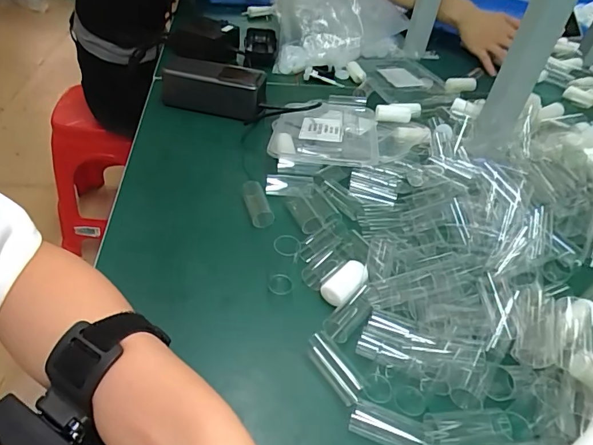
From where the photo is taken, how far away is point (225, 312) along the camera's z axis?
355mm

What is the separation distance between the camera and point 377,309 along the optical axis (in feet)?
1.133

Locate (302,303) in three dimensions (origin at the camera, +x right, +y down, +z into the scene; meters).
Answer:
(0.004, 0.066, 0.365)

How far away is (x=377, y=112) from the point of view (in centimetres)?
56.3

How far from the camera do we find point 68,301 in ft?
0.887

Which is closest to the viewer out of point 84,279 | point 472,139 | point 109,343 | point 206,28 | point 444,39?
point 109,343

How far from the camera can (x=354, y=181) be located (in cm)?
48.5

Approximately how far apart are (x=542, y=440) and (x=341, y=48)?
1.867 feet

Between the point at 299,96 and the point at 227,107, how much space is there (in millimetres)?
147

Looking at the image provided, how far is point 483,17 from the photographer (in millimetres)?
779

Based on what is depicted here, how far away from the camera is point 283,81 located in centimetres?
69.4

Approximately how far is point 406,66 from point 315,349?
61.1cm

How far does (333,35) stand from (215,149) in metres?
0.308

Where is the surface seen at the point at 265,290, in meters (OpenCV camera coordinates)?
(-0.027, 0.057, 0.374)

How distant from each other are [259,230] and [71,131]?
2.832ft

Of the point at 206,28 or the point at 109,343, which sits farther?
the point at 206,28

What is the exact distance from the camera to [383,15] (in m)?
0.751

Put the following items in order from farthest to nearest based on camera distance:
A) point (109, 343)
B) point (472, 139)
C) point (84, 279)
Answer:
point (472, 139) → point (84, 279) → point (109, 343)

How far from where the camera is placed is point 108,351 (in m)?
0.234

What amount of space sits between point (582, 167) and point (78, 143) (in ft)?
3.410

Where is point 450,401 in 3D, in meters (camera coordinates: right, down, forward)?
(0.104, 0.122, 0.316)

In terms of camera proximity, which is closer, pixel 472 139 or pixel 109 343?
pixel 109 343

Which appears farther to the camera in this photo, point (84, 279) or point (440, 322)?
point (440, 322)
